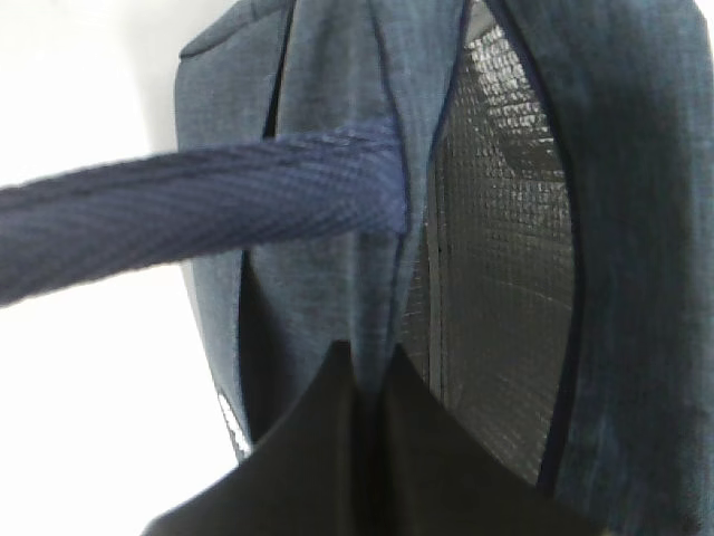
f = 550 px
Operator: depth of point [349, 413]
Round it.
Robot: ~9 cm.
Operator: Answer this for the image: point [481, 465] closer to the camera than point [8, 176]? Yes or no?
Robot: Yes.
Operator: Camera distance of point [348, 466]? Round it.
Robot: ~7 cm.
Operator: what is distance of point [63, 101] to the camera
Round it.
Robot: ~27 cm.
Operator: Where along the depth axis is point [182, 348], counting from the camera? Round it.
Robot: ~30 cm.
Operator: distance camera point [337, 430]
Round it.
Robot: ~8 cm.
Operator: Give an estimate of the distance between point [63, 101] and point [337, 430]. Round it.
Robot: ~25 cm.
